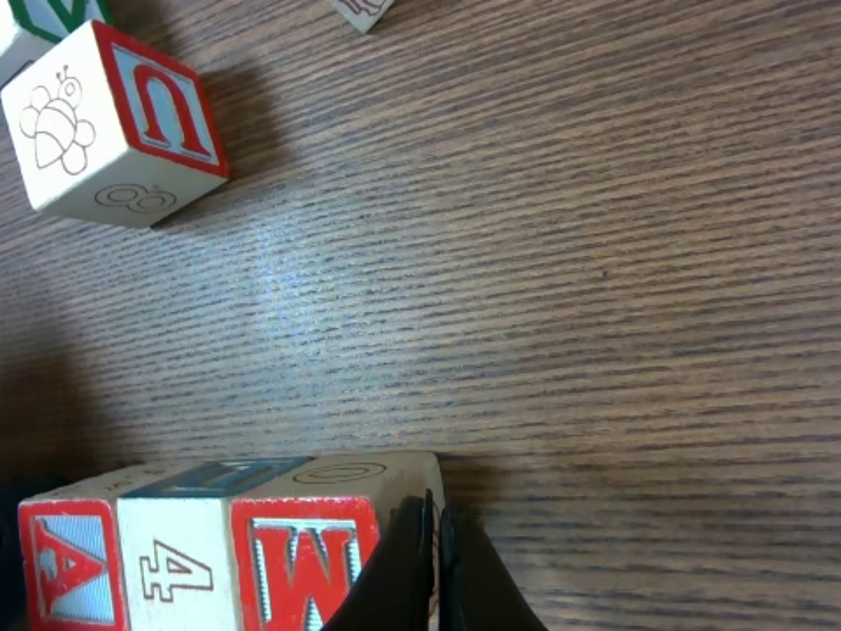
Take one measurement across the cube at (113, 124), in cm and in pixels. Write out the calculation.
Real size ≈ 4.1 cm
Edges: (17, 157), (203, 95)
Size in the image = √((203 - 17)² + (157 - 95)²) = 196 px
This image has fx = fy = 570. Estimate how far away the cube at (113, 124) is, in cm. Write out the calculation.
Depth = focal length × real size / size in the image = 570 × 4.1 / 196 = 11.9 cm
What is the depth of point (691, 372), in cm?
10.3
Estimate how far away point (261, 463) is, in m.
0.131
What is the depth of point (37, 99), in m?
0.118
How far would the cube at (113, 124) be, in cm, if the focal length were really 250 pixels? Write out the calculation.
Depth = focal length × real size / size in the image = 250 × 4.1 / 196 = 5.2 cm
